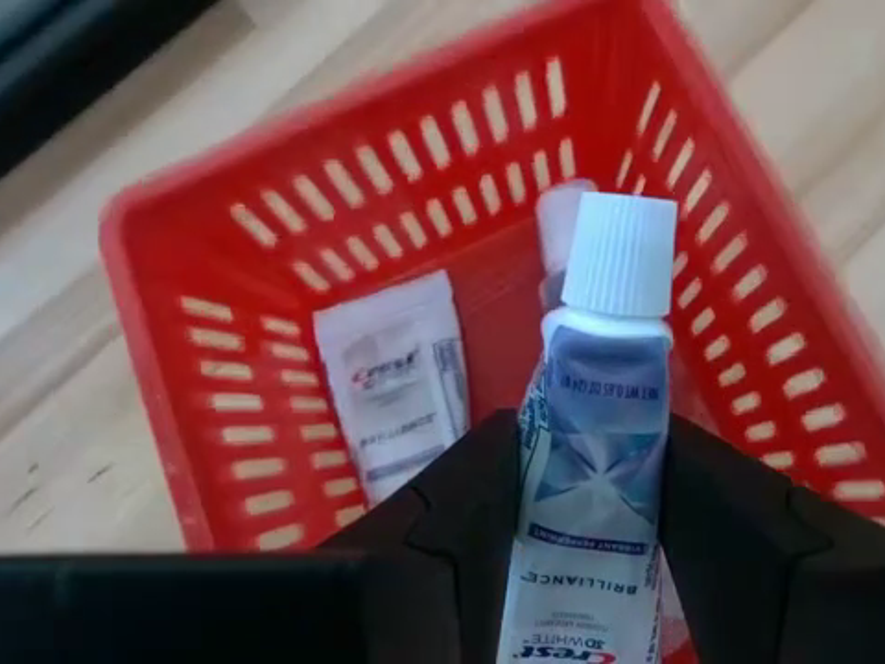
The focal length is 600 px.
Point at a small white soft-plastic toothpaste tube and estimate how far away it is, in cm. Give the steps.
Location: (388, 334)
Opposite edges: (336, 410), (464, 368)
Size in pixels = √((464 − 336)² + (410 − 368)²) = 135 px
Real size ≈ 3.3 cm
Distance from the camera = focal length × real size ÷ size in pixels = 600 × 3.3 ÷ 135 = 14.7 cm
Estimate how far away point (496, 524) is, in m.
0.083
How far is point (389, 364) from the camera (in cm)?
14.4
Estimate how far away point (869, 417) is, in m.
0.095
